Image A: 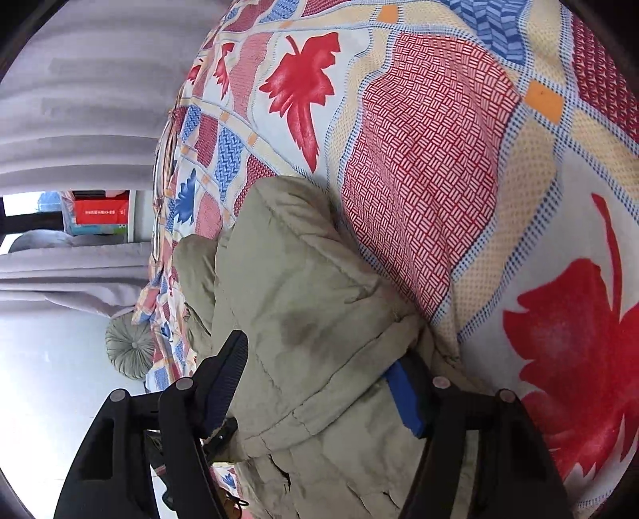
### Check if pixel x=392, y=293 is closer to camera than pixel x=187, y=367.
Yes.

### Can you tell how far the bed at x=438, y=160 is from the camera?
Around 9.2 cm.

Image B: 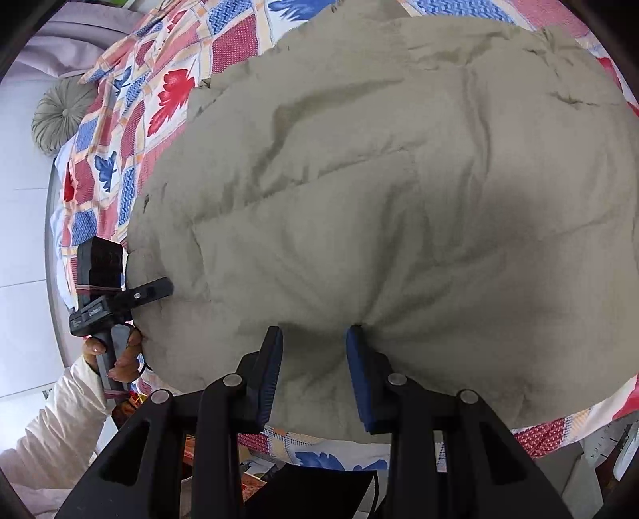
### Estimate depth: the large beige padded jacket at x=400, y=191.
Around 10.1 cm.

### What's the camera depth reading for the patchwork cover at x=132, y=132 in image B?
Around 34.5 cm.

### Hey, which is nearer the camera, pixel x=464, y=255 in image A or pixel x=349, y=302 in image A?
Pixel x=464, y=255 in image A.

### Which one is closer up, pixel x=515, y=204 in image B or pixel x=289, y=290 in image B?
Pixel x=515, y=204 in image B.

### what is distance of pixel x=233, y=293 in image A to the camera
Around 18.8 cm.

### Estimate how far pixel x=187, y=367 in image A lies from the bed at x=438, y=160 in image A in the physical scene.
Around 73.7 cm.

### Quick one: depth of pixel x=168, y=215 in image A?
Around 61.5 cm.

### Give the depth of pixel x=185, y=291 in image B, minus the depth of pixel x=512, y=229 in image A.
11.7 cm.

